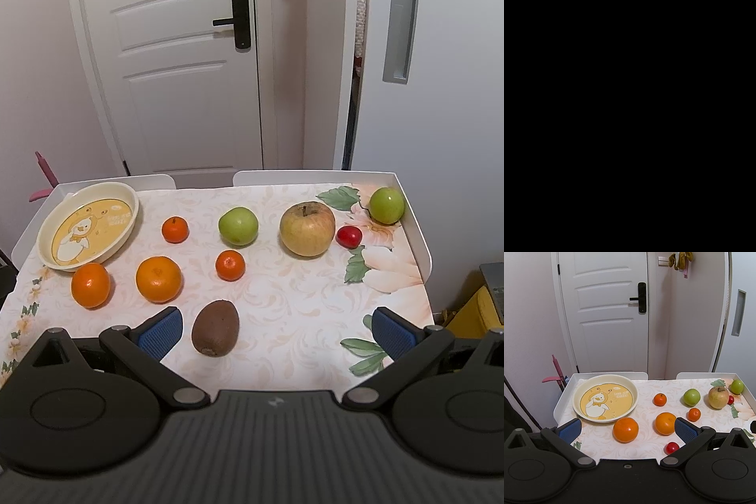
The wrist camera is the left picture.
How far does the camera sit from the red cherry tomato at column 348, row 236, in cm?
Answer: 38.4
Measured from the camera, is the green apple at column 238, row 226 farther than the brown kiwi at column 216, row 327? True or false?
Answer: True
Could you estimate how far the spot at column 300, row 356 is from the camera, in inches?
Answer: 12.0
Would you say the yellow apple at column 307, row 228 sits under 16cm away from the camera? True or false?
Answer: False
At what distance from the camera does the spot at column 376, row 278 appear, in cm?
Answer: 35.8
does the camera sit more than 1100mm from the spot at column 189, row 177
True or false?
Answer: True
